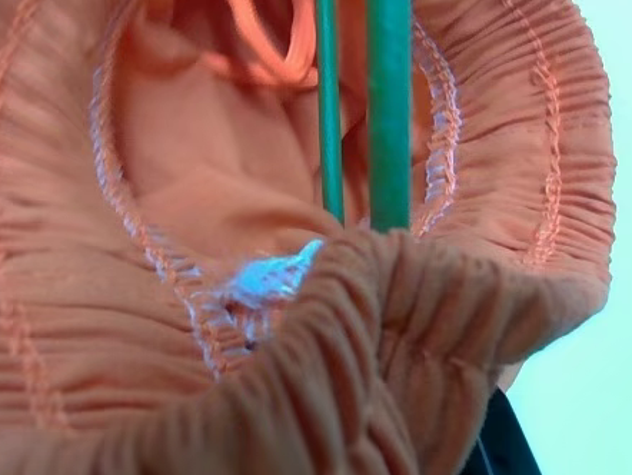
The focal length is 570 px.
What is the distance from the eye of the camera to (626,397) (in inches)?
8.36

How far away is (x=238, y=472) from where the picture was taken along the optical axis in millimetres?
94

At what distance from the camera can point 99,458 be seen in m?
0.101

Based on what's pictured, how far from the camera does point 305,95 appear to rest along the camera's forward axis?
14.8 centimetres

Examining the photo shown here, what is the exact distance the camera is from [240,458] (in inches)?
3.67

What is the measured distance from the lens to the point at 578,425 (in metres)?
0.201

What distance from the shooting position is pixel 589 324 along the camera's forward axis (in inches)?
8.19

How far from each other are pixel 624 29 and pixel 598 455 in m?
0.175

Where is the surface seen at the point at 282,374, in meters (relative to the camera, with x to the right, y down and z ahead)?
(-0.006, 0.022, 0.093)

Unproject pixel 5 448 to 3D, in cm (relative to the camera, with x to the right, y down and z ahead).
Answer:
(-6.5, 4.4, 11.4)

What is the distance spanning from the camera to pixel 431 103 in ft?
0.494

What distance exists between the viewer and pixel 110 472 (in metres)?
0.097

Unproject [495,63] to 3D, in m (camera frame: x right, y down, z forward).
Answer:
(0.045, -0.043, 0.142)
